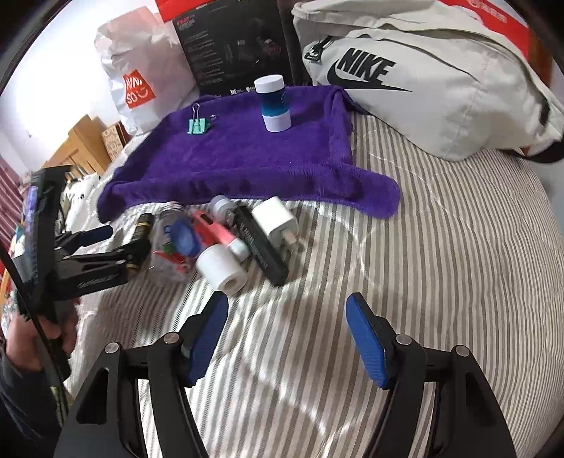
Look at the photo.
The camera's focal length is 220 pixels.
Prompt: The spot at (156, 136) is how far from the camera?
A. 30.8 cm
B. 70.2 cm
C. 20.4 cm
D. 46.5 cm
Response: A

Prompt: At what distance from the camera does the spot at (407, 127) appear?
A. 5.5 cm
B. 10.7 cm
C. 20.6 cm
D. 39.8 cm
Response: C

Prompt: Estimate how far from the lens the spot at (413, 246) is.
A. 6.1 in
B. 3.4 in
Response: A

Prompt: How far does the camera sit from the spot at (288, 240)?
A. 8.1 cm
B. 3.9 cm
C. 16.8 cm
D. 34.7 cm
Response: C

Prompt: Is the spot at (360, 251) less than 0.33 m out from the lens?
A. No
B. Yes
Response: B

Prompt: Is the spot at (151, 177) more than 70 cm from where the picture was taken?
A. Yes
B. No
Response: B

